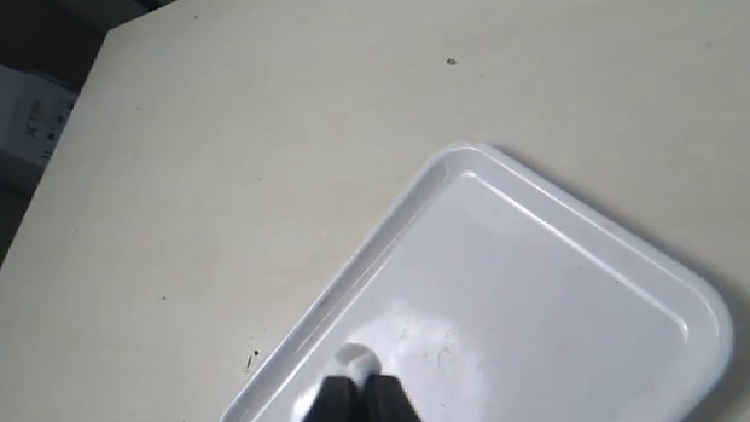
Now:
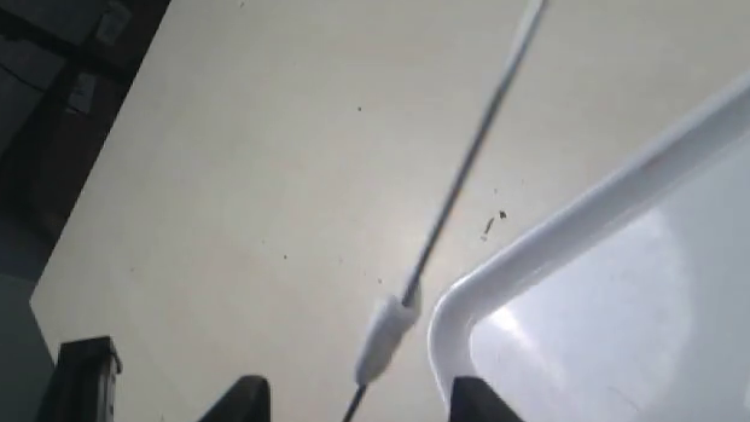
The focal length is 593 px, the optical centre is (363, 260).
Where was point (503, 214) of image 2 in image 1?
[256, 353]
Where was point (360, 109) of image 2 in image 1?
[164, 296]
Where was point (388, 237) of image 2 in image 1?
[187, 387]
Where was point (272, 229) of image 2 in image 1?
[105, 402]
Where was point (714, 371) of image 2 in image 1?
hidden
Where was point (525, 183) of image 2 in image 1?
[266, 329]
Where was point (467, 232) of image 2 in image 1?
[236, 370]
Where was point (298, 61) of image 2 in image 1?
[120, 267]
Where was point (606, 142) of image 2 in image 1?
[304, 294]
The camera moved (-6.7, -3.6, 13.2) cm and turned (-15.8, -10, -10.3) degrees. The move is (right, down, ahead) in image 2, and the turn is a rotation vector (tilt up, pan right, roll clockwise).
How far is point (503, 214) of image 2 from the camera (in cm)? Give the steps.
In image 1: (256, 353)
Lens distortion: small
Corrected for the turn = (256, 353) rotated by (15.8, 10, 10.3) degrees = (361, 178)
Parallax in x = 361 - 503 = -142 px
Pixels from centre = 361 - 363 = -2 px
Depth = (focal length * move right - pixels from centre * move ahead) / parallax = (593 * (-6.7) - (-2) * 13.2) / (-142) = (-3973.1 - (-26.4)) / (-142) = -3946.7 / (-142) = 27.8 cm
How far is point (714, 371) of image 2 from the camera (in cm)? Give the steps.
In image 1: hidden, so can't triangulate
Estimated depth ≈ 19.9 cm
